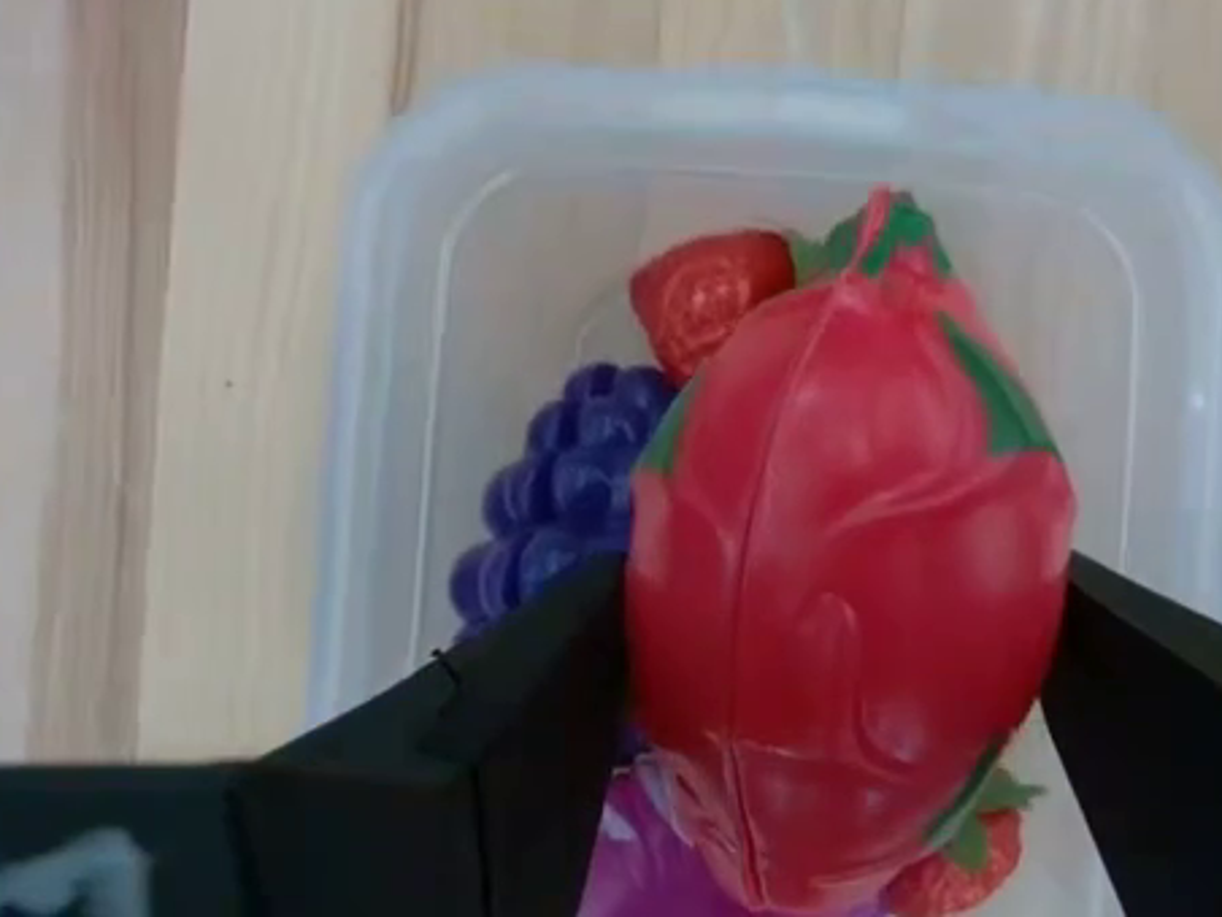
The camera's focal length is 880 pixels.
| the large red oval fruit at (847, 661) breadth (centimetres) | 4.7 |
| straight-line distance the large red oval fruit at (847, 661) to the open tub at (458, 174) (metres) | 0.132 |
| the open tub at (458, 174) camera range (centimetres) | 17.0 |
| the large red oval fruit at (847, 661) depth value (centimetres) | 7.8 |
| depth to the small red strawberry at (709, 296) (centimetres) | 13.5 |
